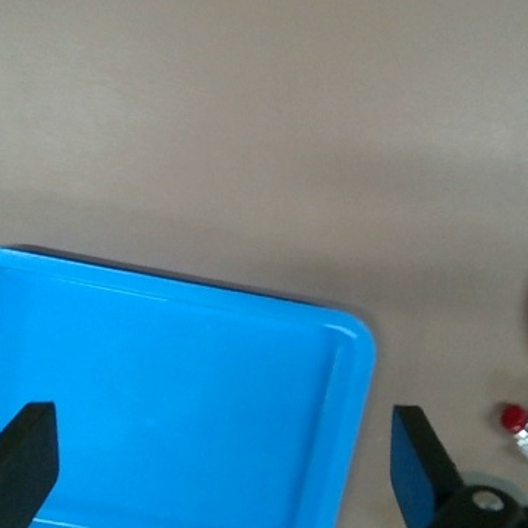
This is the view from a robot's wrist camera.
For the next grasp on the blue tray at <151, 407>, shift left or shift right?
Easy: left.
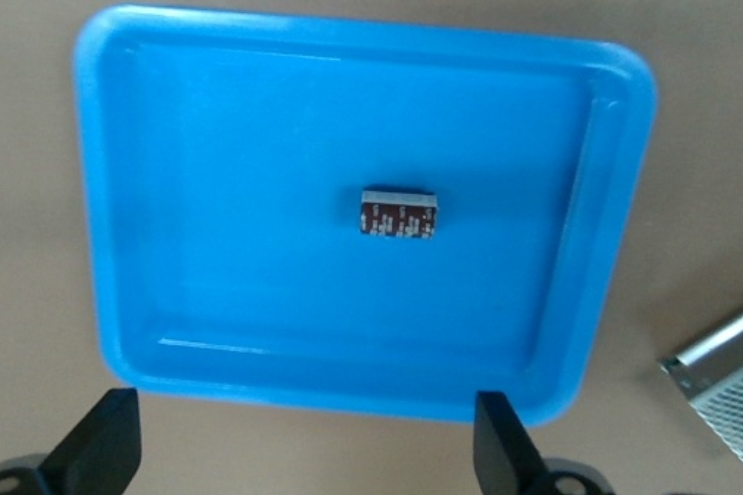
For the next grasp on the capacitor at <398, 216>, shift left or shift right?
Easy: right.
